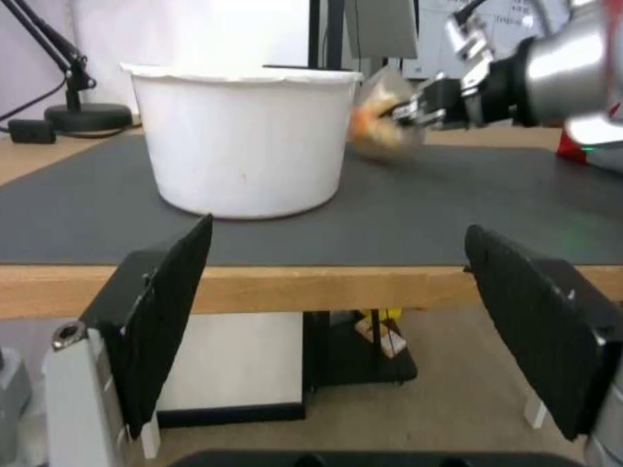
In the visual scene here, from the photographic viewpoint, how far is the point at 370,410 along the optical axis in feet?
4.025

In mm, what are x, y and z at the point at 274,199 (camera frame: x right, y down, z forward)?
(-33, -23, 302)

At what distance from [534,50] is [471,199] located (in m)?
0.128

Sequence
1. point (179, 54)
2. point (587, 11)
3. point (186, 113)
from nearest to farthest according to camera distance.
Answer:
1. point (186, 113)
2. point (587, 11)
3. point (179, 54)

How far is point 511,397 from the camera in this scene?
1.299 m

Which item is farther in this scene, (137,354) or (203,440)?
(203,440)

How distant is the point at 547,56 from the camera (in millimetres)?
325

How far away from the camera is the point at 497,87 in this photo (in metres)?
0.363

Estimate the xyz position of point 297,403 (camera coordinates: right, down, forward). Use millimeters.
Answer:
(-46, 444, 1151)

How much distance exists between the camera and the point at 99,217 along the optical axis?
0.984 ft

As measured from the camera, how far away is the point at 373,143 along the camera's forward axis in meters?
0.477

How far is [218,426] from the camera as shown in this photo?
44.94 inches

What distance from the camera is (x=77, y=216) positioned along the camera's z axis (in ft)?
0.985

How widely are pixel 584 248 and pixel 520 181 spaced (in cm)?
17.4

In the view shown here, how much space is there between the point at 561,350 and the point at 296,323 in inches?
39.55

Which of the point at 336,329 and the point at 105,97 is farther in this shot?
the point at 336,329

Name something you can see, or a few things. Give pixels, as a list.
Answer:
- small clear bag (381, 121)

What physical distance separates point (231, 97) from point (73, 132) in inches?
20.29
